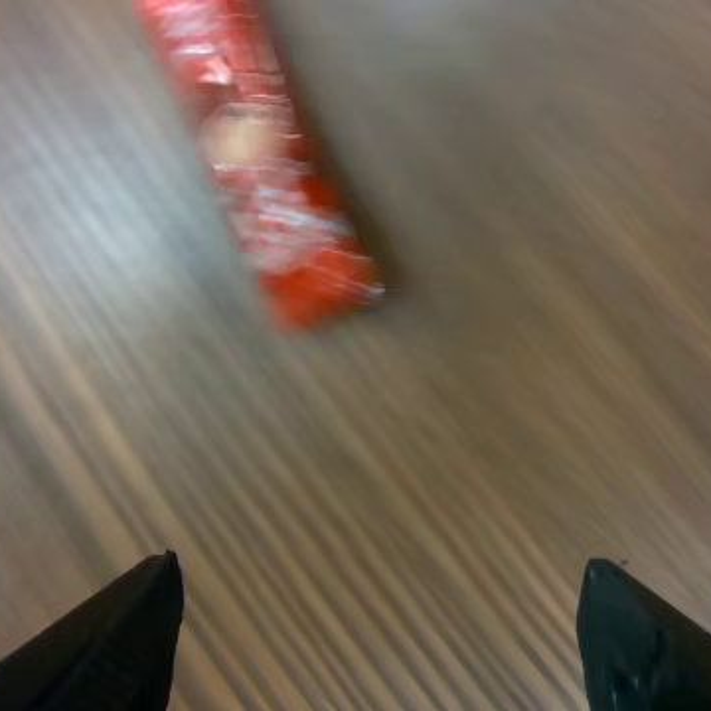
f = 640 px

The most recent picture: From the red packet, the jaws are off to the right as seen in the photo.
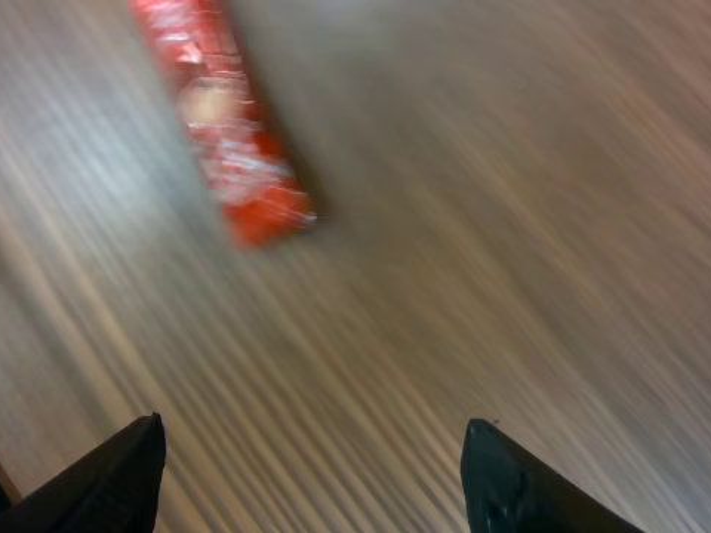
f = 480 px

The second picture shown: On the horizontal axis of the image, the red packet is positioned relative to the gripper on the left.
